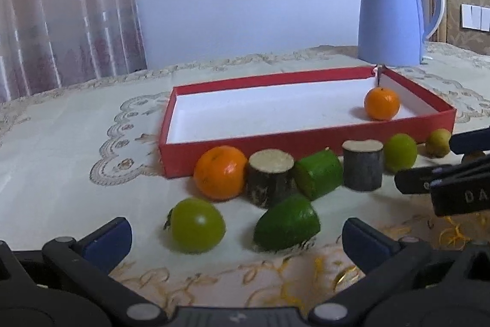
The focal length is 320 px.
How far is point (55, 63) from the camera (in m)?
0.921
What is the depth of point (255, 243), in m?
0.202
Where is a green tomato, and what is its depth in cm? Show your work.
Pixel: (197, 225)
Edges: (183, 200), (209, 249)
Size in pixels = sqrt((209 - 183)**2 + (249 - 200)**2) = 55 px
Physical size ~ 3.5 cm
Distance = focal length * physical size / size in pixels = 320 * 3.5 / 55 = 20.4 cm
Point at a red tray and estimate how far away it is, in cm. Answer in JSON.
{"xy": [297, 113], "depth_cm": 39.3}
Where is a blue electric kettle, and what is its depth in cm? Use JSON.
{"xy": [392, 30], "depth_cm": 58.3}
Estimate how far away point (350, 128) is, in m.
0.276
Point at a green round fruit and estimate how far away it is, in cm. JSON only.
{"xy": [438, 140], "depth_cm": 26.6}
